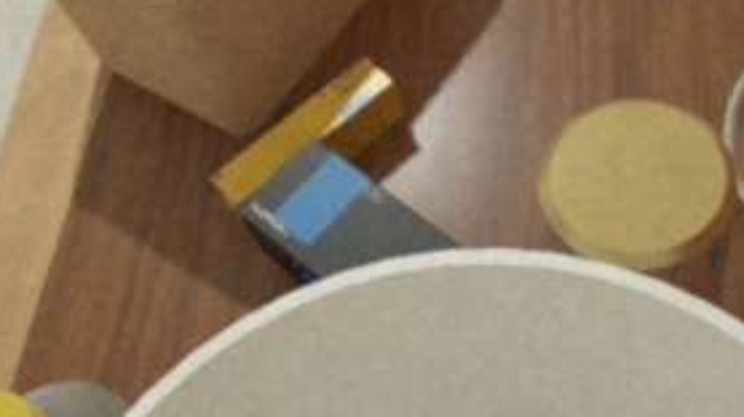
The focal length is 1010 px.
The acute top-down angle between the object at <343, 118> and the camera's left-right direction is 39 degrees.
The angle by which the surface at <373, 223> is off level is 0 degrees.
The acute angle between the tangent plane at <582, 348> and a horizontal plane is 83 degrees.
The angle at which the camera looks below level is 58 degrees.
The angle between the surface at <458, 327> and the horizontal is 83 degrees.
